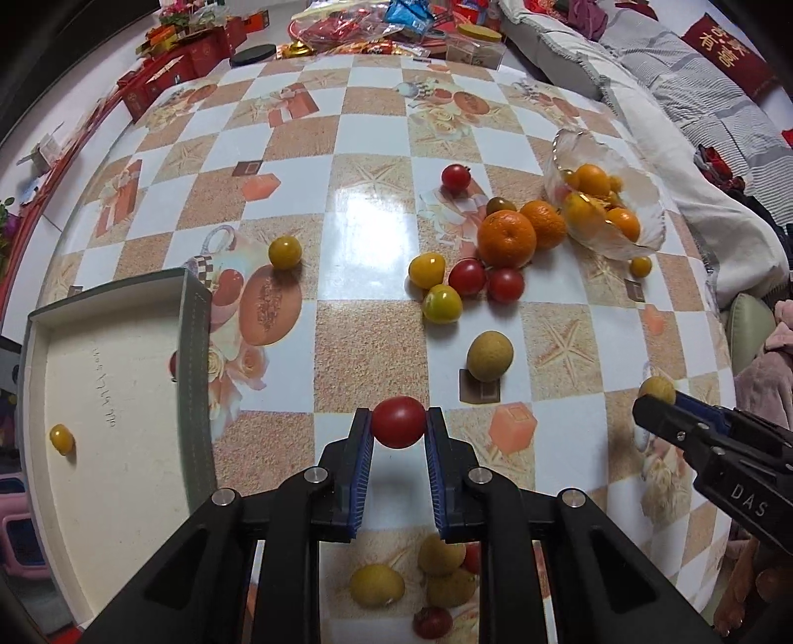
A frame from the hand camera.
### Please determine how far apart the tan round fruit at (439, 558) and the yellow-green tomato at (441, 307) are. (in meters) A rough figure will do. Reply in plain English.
Approximately 0.13 m.

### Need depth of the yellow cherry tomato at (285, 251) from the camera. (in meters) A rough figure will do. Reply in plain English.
The yellow cherry tomato at (285, 251) sits about 0.17 m away.

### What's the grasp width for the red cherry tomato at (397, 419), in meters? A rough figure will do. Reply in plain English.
The red cherry tomato at (397, 419): about 0.02 m.

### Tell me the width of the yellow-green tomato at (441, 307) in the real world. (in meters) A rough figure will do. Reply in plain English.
roughly 0.02 m

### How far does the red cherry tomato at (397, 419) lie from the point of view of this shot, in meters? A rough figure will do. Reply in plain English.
About 0.11 m.

